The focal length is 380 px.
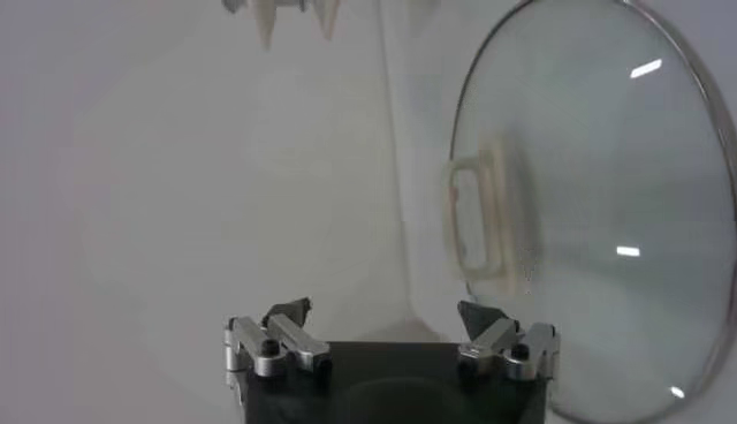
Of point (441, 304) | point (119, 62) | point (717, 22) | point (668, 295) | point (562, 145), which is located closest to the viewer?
point (717, 22)

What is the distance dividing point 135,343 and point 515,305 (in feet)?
1.951

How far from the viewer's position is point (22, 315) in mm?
585

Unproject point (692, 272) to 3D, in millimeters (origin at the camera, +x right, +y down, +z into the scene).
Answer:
(155, 28, 181)

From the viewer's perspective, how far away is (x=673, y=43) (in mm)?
175

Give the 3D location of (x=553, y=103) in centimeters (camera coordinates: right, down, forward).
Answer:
(12.4, -7.5, 25.5)

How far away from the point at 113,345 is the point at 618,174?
0.721 metres

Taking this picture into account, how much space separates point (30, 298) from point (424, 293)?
616 millimetres

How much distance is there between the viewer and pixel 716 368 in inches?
6.97

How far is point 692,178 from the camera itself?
17.4 centimetres

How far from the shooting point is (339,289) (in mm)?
645

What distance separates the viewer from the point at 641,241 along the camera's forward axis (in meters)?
0.205

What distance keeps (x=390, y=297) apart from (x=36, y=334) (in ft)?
1.861

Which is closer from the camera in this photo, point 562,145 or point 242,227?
point 562,145

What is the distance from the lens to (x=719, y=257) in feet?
0.553

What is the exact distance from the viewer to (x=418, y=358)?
0.519ft

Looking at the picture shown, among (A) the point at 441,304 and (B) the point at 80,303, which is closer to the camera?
(A) the point at 441,304

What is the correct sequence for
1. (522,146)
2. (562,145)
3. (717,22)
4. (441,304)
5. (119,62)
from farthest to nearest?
1. (119,62)
2. (441,304)
3. (522,146)
4. (562,145)
5. (717,22)

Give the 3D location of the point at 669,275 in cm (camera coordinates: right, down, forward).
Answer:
(15.4, 3.2, 19.2)

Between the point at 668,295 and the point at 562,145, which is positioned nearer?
the point at 668,295

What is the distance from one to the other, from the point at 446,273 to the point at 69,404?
25.01 inches

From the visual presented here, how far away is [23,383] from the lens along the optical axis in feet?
1.943

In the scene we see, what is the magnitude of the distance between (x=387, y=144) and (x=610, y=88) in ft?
1.475
